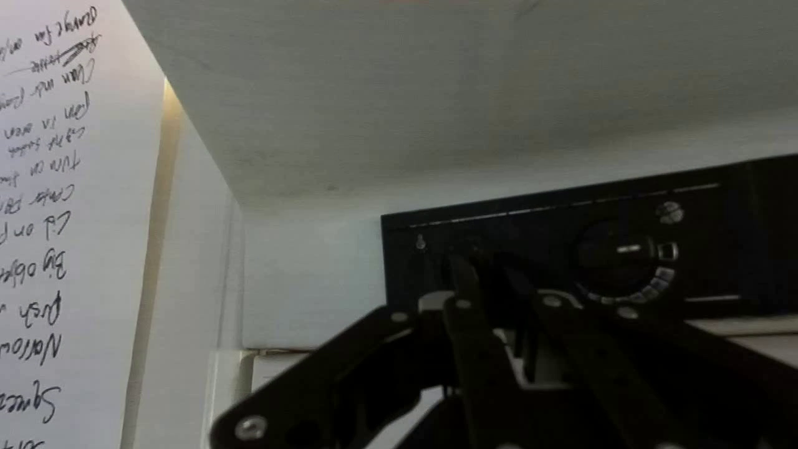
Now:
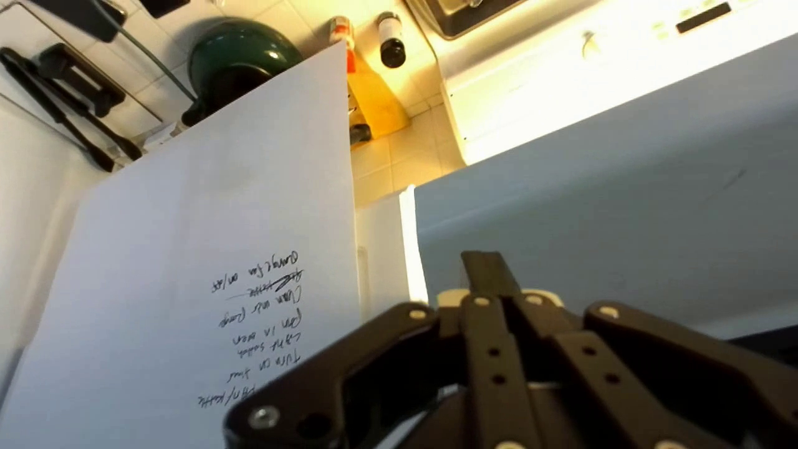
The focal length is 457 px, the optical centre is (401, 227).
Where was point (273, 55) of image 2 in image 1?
out of view
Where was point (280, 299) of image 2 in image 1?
[67, 79]
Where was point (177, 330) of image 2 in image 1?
out of view
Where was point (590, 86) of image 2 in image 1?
out of view
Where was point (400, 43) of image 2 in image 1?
out of view
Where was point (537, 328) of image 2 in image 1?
on the gripper
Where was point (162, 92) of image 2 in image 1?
out of view
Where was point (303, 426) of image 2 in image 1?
on the gripper
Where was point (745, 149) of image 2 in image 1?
out of view
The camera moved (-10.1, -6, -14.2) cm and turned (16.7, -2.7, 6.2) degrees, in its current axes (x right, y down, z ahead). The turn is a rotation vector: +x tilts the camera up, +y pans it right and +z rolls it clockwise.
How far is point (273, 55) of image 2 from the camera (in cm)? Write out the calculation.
Same point in image 1: out of view, so can't triangulate
Estimated depth ≈ 80.4 cm
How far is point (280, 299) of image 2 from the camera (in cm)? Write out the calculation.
Same point in image 1: (67, 79)
Lens distortion: small
Corrected for the turn = (67, 79) rotated by (-16.7, 2.7, -6.2) degrees = (105, 252)
Disparity in x = 105 − 280 = -175 px
Pixels from centre = 105 − 401 = -296 px
Depth = (focal length × move right − pixels from centre × move ahead) ÷ disparity = (457 × (-10.1) − (-296) × (-14.2)) ÷ (-175) = (-4615.7 − 4203.2) ÷ (-175) = -8818.9 ÷ (-175) = 50.4 cm
